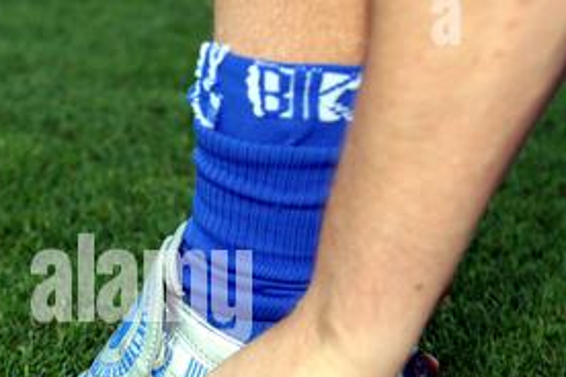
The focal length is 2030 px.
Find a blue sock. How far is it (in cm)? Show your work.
Position in the image: (261, 183)
Endpoints: (234, 334), (279, 64)
Size in the image = √((279 - 234)² + (334 - 64)²) = 274 px
Physical size ≈ 15.7 cm
Depth = focal length × physical size / size in the image = 2030 × 15.7 / 274 = 116.3 cm
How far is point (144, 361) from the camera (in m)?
1.250
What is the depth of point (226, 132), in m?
1.163
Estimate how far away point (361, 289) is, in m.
0.962
